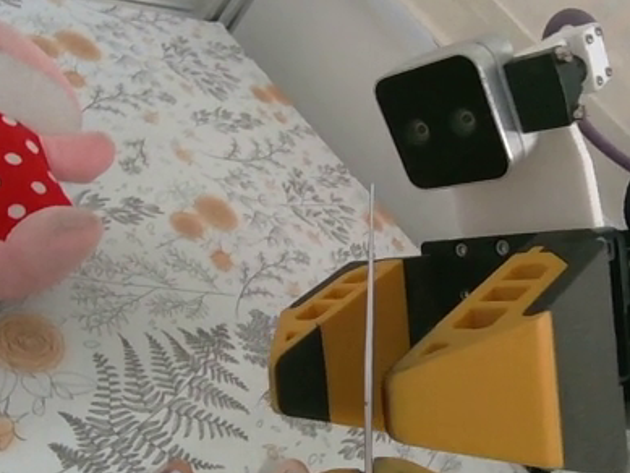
depth to point [2, 46]: 0.374 meters
Euclidean point [0, 238]–point [2, 46]: 0.122 meters
depth reading for point [29, 464]: 0.309 meters
point [159, 2]–point [93, 68] distance: 0.268 meters
measured distance point [303, 206] to point [360, 13]: 0.330 meters
